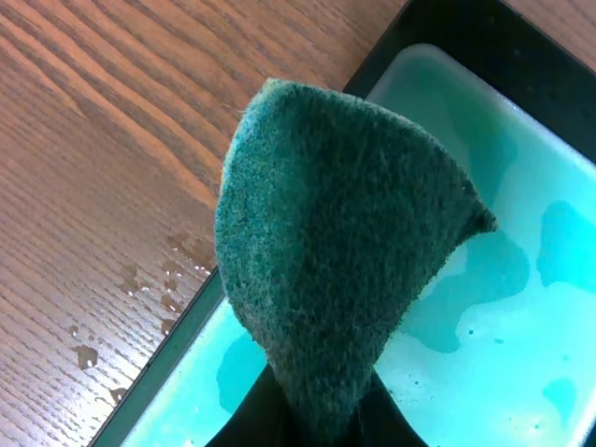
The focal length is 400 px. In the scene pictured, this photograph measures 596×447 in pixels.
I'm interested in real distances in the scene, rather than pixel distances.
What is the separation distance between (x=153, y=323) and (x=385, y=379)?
103 mm

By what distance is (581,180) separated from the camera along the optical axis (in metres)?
0.186

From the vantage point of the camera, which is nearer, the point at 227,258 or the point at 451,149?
the point at 227,258

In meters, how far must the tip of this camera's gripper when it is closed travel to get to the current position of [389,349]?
0.091

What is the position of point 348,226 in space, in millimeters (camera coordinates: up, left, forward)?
(-1, -9, 71)

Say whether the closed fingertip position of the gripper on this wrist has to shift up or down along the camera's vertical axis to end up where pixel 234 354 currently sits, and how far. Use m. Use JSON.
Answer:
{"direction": "down", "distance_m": 0.021}

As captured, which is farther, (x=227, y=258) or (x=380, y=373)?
(x=380, y=373)

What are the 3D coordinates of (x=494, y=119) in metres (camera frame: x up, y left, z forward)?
(0.049, -0.093, 0.185)

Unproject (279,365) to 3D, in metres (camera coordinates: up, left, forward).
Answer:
(-0.025, 0.003, 0.071)

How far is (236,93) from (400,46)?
78mm

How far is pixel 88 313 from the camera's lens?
17.1 cm

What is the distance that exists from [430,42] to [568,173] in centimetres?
9.1

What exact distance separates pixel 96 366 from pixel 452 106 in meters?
0.194

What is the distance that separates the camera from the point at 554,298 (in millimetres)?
182

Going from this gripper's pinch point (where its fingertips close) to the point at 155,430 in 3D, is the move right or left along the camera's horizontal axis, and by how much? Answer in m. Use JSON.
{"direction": "left", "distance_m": 0.061}

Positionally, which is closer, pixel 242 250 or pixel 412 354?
pixel 242 250

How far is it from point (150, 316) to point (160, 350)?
0.016 metres

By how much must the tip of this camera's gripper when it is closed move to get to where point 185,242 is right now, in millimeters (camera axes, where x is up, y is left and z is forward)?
(26, 52, 81)

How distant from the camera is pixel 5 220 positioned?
172 mm

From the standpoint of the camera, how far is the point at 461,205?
3.06 inches

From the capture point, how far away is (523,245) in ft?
0.602

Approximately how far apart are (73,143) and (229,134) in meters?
0.066

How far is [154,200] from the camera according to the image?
177 millimetres

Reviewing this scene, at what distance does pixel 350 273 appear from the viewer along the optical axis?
0.231 ft

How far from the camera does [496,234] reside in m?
0.183
